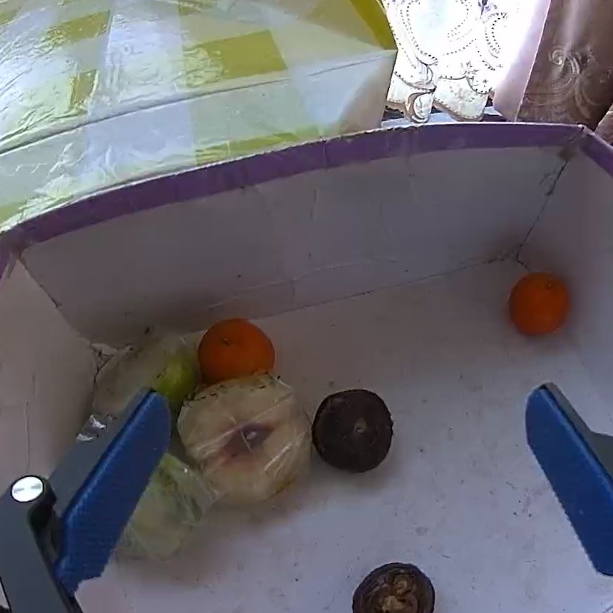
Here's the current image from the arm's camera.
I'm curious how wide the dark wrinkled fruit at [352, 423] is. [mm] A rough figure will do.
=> Probably around 39 millimetres.
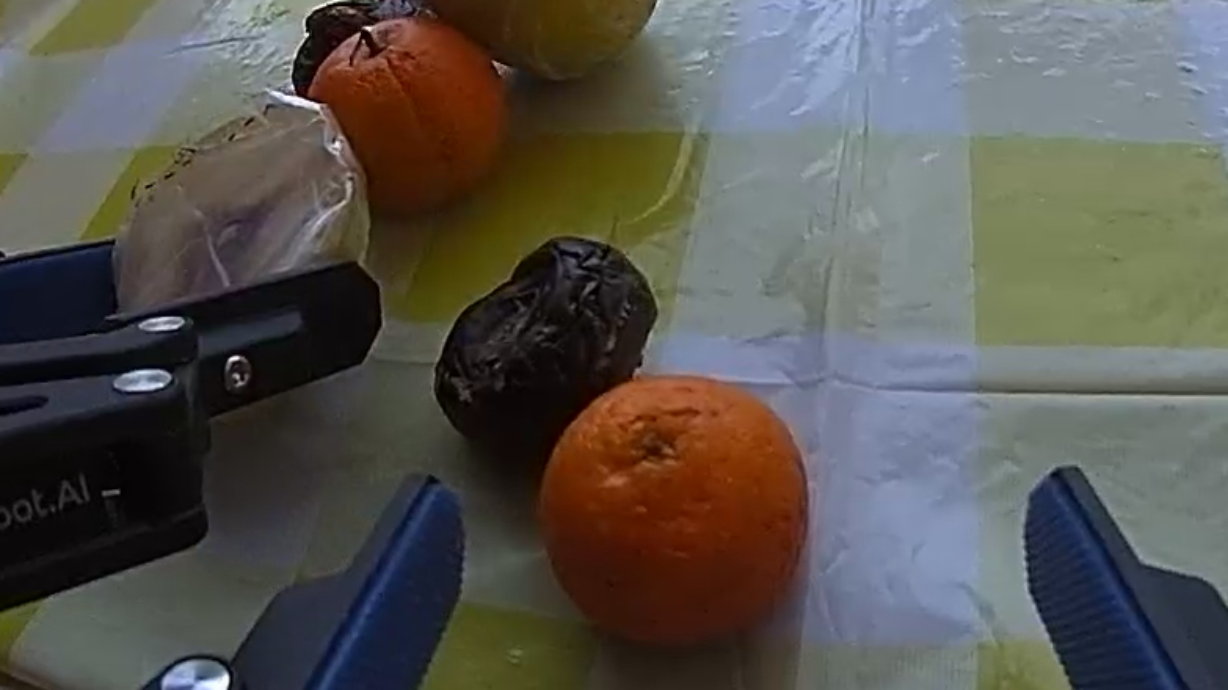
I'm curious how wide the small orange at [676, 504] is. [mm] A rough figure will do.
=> Probably around 36 millimetres.
